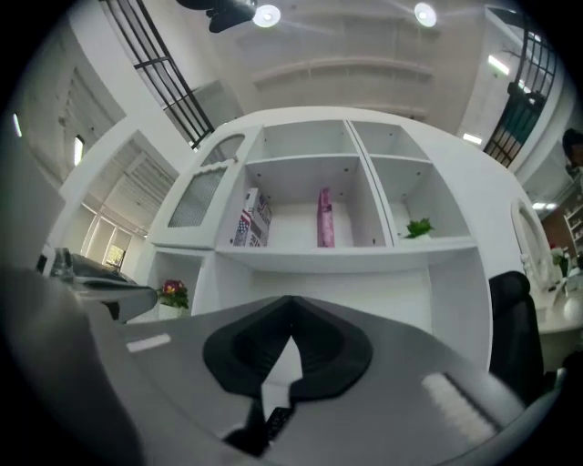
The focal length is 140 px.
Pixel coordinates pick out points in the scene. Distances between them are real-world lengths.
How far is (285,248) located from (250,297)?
1.023 ft

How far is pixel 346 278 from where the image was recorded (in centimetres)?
45.2

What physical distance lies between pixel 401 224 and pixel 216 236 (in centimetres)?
67.4

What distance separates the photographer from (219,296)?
309 mm

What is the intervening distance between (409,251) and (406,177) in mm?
352

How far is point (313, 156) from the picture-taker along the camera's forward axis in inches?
16.08

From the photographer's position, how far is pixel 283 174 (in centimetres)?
47.9

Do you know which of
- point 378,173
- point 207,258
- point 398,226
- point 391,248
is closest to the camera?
point 391,248

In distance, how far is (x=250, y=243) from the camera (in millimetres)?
426

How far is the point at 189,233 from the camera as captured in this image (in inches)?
12.85

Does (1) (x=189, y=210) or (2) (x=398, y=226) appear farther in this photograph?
(2) (x=398, y=226)

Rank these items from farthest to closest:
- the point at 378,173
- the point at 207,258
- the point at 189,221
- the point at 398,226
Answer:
the point at 398,226, the point at 378,173, the point at 189,221, the point at 207,258

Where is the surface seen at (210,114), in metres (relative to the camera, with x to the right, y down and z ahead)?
(-2.417, -3.434, 2.946)

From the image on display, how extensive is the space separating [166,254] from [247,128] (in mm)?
664

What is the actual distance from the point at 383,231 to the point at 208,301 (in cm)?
42.0

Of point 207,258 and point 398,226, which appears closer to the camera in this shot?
point 207,258

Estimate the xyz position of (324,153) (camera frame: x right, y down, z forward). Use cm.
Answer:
(17.0, -42.2, 67.9)

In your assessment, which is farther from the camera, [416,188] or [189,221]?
[416,188]

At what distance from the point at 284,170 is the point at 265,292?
0.445 metres

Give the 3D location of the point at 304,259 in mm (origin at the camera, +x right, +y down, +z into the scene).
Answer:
(26, 67, 313)

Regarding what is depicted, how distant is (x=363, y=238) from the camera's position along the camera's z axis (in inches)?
15.34

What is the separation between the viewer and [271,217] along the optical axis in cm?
61.8

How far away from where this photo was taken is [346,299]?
42.0 cm
